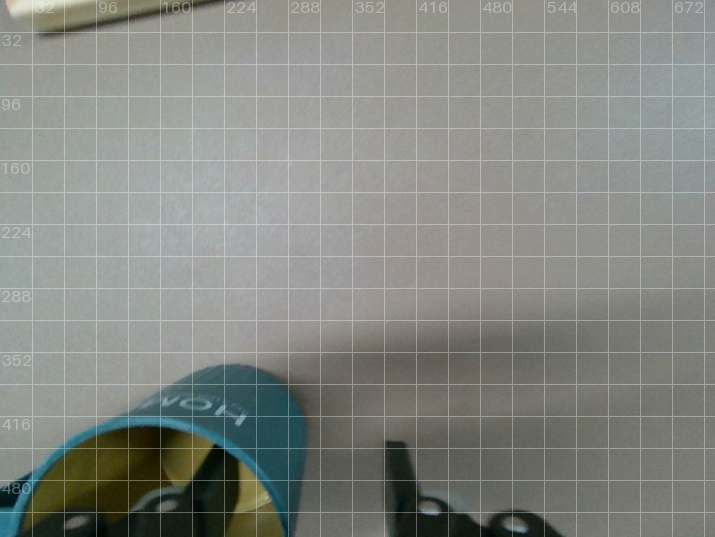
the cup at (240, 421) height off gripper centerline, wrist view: 0.019 meters up.
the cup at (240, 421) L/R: Left.
